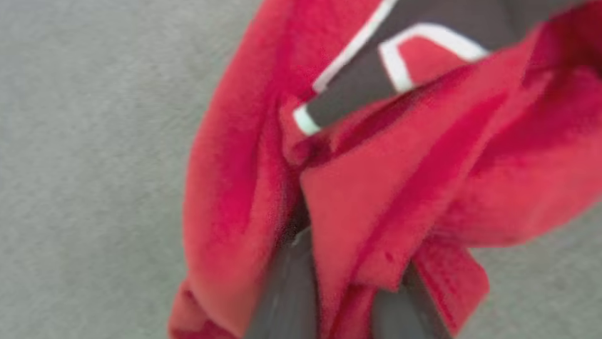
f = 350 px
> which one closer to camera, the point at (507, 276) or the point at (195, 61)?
The point at (507, 276)
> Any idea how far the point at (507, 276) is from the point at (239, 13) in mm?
About 164 mm
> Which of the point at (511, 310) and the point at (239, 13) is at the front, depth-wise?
The point at (511, 310)
